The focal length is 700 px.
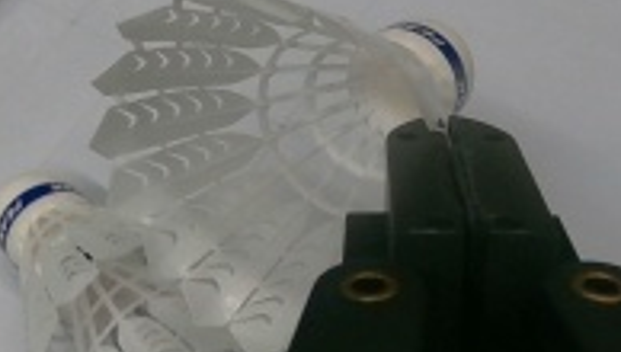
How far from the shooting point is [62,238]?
0.625ft

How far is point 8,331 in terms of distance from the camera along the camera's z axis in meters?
0.210

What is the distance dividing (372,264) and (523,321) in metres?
0.019

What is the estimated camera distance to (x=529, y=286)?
3.05 inches

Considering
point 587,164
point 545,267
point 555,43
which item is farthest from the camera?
point 555,43

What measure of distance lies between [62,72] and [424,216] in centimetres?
19.6

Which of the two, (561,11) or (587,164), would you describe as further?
(561,11)

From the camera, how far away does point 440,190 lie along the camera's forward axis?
0.090 m

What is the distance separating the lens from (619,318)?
6.5 cm

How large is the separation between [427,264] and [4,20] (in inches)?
8.98

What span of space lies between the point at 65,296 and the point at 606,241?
0.150 metres

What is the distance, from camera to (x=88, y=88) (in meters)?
0.244

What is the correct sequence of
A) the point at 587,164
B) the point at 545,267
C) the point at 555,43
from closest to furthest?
the point at 545,267
the point at 587,164
the point at 555,43

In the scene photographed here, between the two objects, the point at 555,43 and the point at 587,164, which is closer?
the point at 587,164

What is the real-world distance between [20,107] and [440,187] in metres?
0.192

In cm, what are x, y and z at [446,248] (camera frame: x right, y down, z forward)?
(1.6, 0.8, 8.1)

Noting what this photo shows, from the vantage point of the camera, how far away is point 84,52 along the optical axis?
0.251m

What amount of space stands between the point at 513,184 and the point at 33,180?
16.0 cm

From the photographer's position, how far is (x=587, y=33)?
0.231 meters

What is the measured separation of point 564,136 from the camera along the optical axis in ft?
0.706

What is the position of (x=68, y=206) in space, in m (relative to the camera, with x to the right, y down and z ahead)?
(-0.065, 0.008, 0.198)

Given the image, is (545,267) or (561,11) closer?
(545,267)

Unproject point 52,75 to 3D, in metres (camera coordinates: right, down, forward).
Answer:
(-0.087, -0.035, 0.248)
